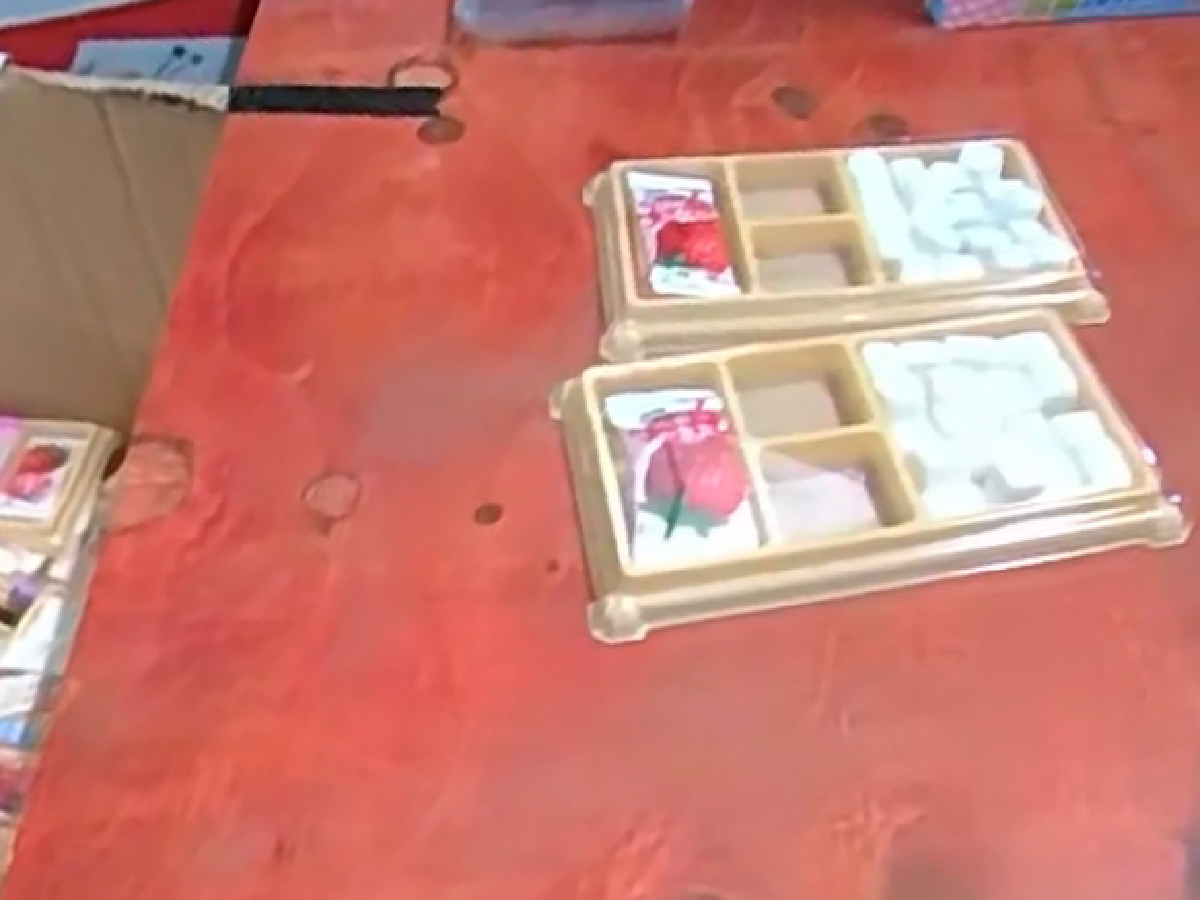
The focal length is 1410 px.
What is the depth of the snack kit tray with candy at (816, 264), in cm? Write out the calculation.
Endpoints: (597, 268), (1073, 227)
Actual span ≈ 13.6 cm
Span in the image = √((1073 - 597)² + (268 - 227)²) = 478 px
Depth = focal length × actual span / span in the image = 1410 × 13.6 / 478 = 40.1 cm
